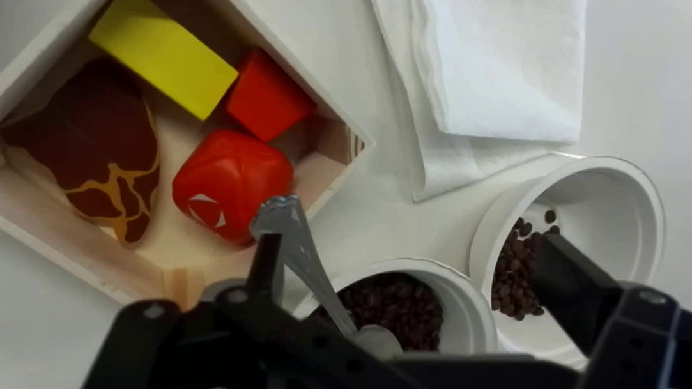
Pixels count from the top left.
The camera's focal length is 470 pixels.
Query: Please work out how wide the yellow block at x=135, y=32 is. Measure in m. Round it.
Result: ~0.03 m
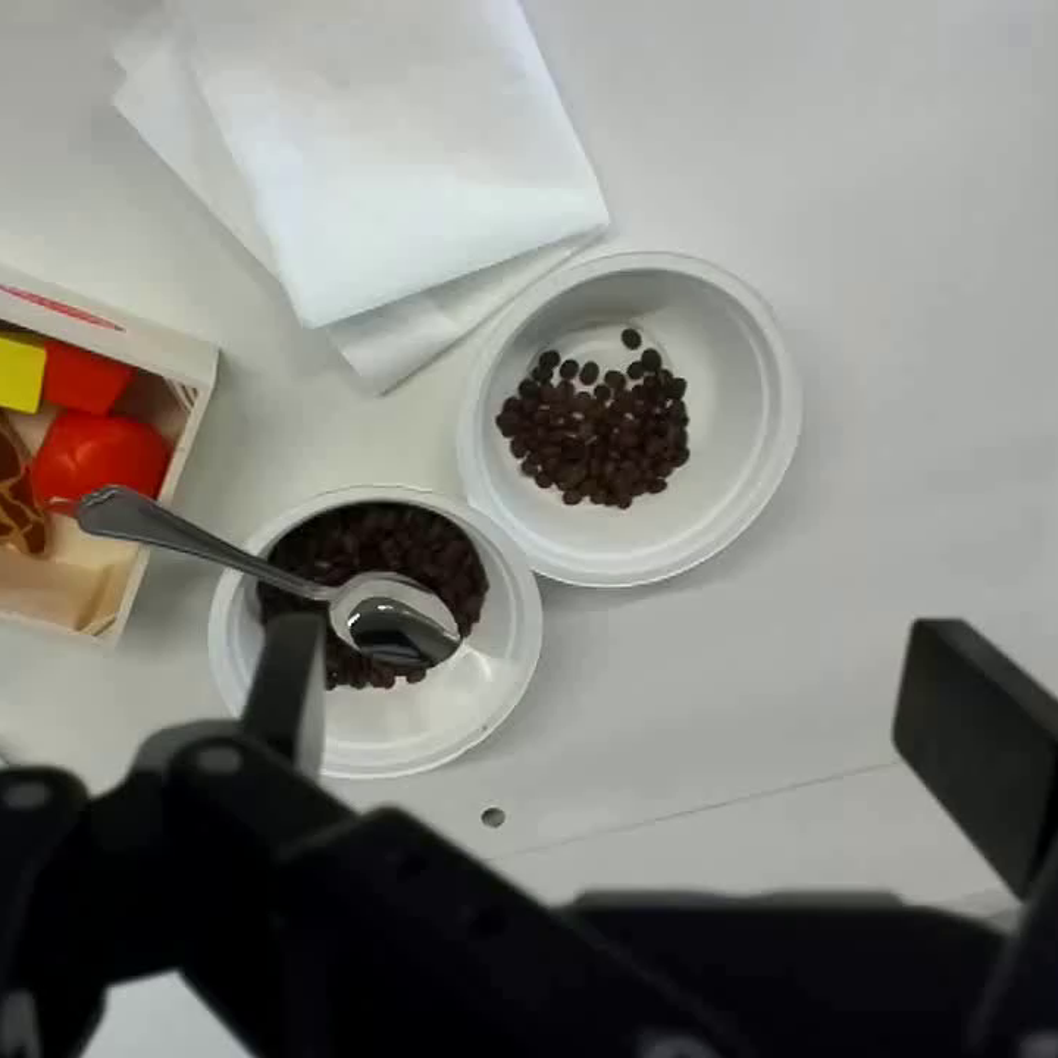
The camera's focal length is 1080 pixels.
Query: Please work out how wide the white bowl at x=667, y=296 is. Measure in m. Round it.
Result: ~0.15 m
